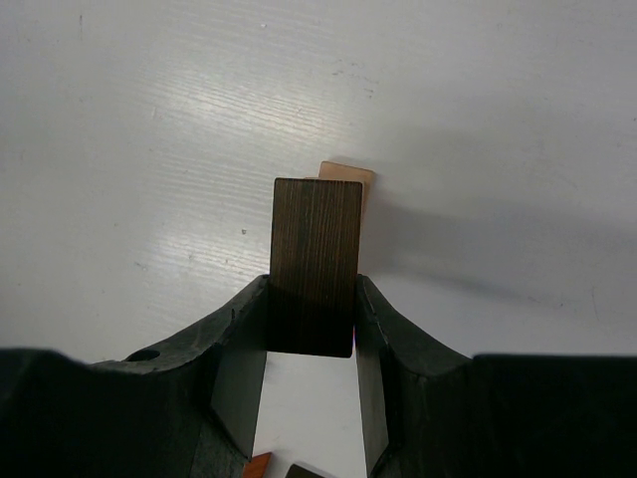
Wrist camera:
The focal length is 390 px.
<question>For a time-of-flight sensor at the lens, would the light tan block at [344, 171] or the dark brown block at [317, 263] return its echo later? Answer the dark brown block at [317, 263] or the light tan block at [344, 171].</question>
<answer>the light tan block</answer>
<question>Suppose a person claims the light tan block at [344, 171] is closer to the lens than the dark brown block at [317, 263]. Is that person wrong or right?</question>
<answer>wrong</answer>
